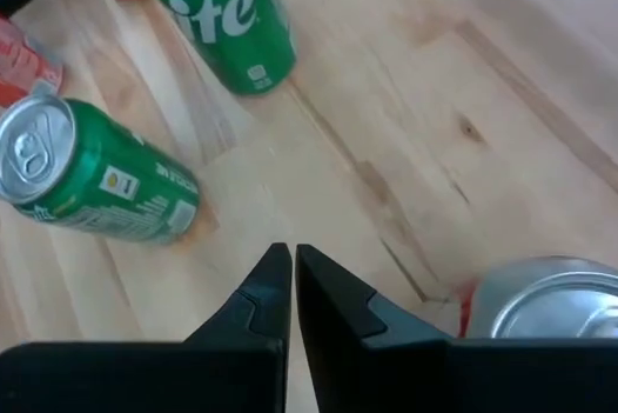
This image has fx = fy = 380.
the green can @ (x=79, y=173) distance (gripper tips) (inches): 4.6
